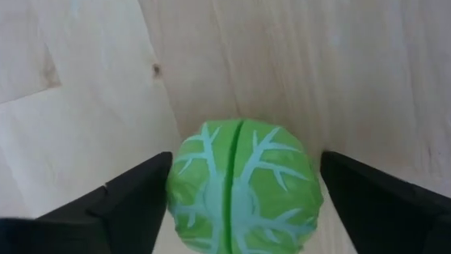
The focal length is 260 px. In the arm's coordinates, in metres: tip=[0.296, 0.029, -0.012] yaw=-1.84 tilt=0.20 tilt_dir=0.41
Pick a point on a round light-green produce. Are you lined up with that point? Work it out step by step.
Round light-green produce: pixel (246, 190)
Going straight down, the gripper lands at: (251, 165)
Offset right in the picture ~ -0.001 m
Offset up in the picture ~ 0.007 m (measured in the arm's xy plane; from this camera angle, the point appears below the landing spot)
Picture right, in the arm's axes = (cos(yaw), sin(yaw)) = (cos(-1.84), sin(-1.84)) = (-0.266, -0.964)
Picture up, in the arm's axes = (-sin(yaw), cos(yaw)) = (0.964, -0.266)
Move = offset right * picture right + offset up * picture up = -0.001 * (-0.266, -0.964) + 0.007 * (0.964, -0.266) = (0.007, -0.001) m
Target = tip + move = (0.296, 0.029) + (0.007, -0.001) = (0.303, 0.028) m
Distance to move = sqrt(0.007**2 + (-0.001)**2) = 0.007 m
Lined up (within 0.02 m)? 0.007 < 0.02, so yes
